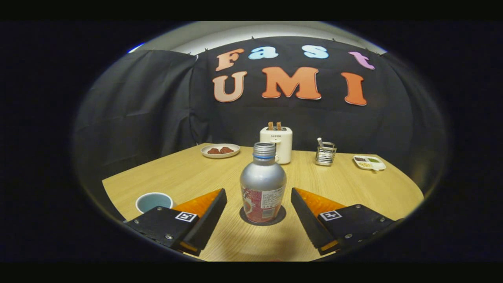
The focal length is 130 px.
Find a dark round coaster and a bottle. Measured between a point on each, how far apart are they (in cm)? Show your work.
Dark round coaster: pixel (243, 215), depth ≈ 23.8 cm
Bottle: pixel (263, 183), depth ≈ 16.9 cm
Offset in the image plane ≈ 12.6 cm
Depth offset = 23.8 - 16.9 = 6.9 cm
Total distance = sqrt(offset in the image plane^2 + depth offset^2) = sqrt(12.6^2 + 6.9^2) = 14.4 cm
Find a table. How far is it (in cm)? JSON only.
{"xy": [354, 188], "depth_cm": 28.4}
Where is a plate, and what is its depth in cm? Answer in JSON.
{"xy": [220, 150], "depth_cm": 68.9}
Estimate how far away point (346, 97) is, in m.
0.587
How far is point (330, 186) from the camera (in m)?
0.328
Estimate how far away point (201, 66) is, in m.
0.888
